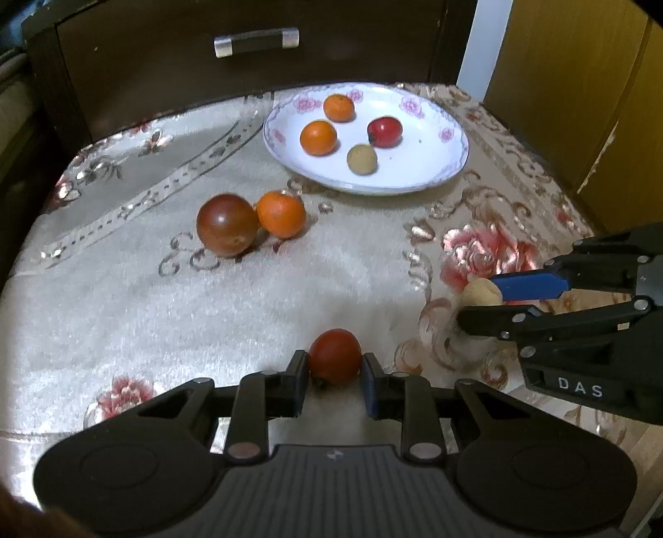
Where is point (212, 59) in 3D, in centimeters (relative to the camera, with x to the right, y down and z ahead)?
(-13.3, -24.9, 24.9)

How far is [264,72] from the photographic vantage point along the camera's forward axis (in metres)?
0.284

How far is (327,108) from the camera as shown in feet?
0.886

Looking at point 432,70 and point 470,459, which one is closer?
point 470,459

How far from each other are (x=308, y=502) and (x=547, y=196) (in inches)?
13.30

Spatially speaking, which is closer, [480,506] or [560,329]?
[480,506]

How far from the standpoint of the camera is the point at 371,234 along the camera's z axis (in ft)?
0.725

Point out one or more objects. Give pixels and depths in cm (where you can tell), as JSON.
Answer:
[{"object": "yellow-brown cabinet", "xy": [580, 103]}, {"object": "metal handle", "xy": [256, 40], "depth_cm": 23.5}, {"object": "orange", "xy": [281, 214], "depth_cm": 19.4}, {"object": "white flowered plate", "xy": [431, 174]}, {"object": "dark tomato", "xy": [227, 225], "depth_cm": 18.2}, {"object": "tan fruit", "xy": [476, 291], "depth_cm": 17.3}]

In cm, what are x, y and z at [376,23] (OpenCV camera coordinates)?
(4.9, -30.5, 25.7)

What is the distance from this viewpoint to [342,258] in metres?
0.209

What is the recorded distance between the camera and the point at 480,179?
25.9 cm

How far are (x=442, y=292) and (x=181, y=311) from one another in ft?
0.566

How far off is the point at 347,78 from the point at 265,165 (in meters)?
0.177

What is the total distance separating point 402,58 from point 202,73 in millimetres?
242

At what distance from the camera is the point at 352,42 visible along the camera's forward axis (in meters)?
0.275

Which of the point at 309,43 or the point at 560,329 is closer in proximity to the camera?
the point at 560,329

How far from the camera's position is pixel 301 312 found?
7.41 inches

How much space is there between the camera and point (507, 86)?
66.1 cm
